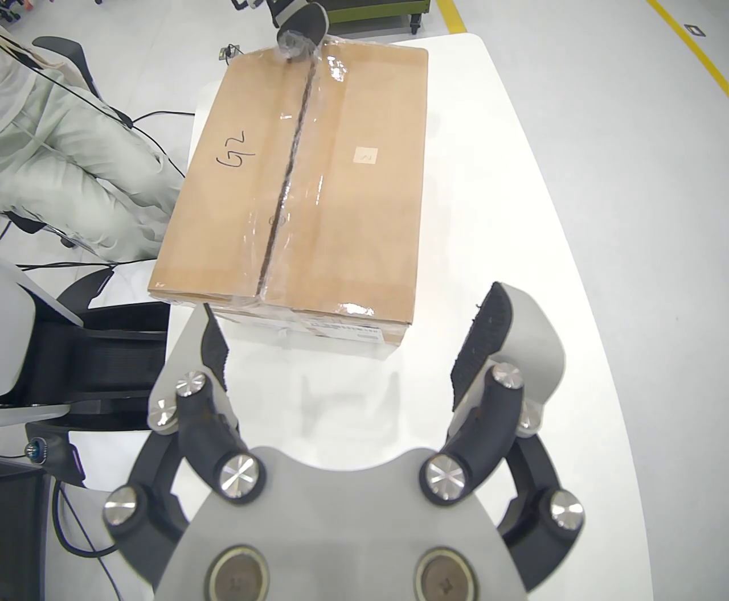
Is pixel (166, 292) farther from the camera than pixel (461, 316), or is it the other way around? Pixel (461, 316) is farther.
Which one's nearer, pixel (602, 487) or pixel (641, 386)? It's pixel (602, 487).
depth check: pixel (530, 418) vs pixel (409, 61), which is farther pixel (409, 61)
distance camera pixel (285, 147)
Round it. Roughly 26 centimetres.
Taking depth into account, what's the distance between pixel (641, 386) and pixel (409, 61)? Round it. approx 119 centimetres
